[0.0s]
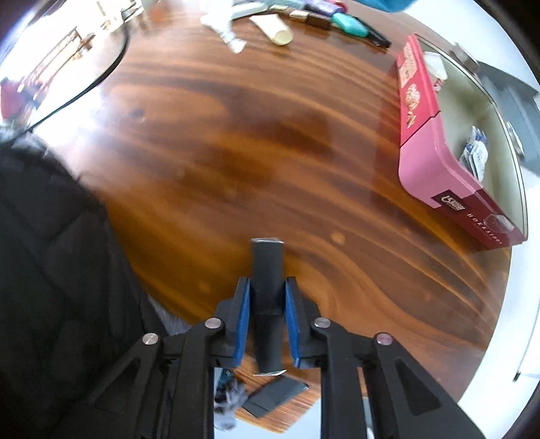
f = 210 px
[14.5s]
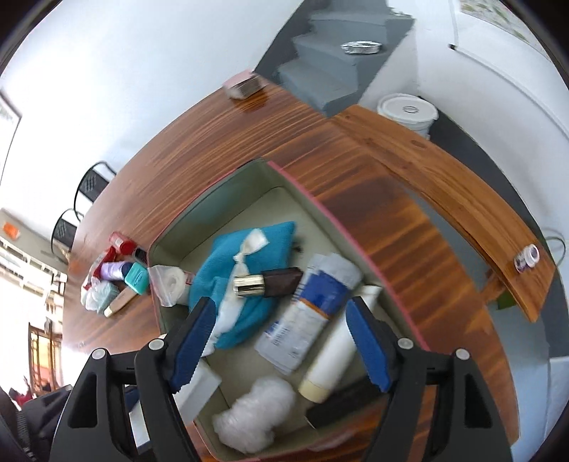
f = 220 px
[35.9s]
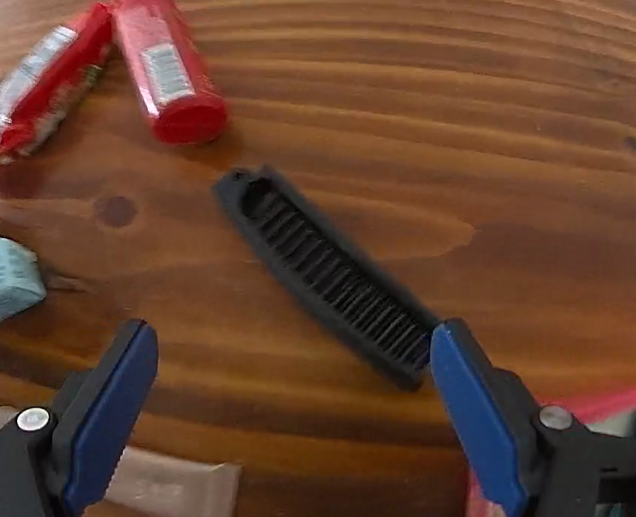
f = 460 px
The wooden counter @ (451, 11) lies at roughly 20 centimetres from the camera.
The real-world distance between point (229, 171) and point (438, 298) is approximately 10 centimetres.
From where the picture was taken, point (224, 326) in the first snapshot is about 8 centimetres away.
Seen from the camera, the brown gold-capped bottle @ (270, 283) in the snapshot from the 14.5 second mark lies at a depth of 18 centimetres.
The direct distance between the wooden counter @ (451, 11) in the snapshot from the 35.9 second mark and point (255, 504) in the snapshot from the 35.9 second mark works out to 24 centimetres.
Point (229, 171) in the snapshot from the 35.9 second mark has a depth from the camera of 18 centimetres.
